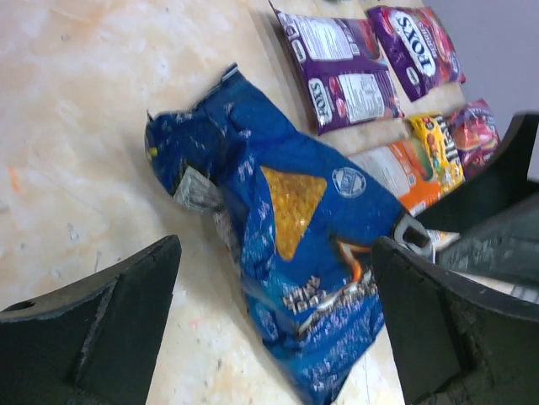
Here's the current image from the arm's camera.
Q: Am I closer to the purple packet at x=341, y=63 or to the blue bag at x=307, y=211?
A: the blue bag
